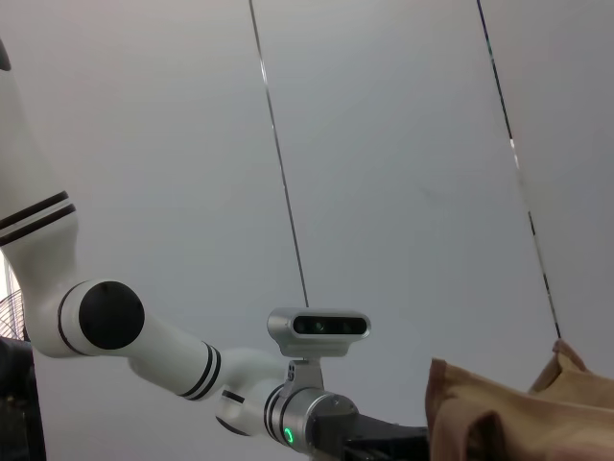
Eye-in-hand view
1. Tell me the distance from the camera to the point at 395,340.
35.8 in
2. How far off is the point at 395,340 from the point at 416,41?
19.6 in
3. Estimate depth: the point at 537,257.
38.0 in
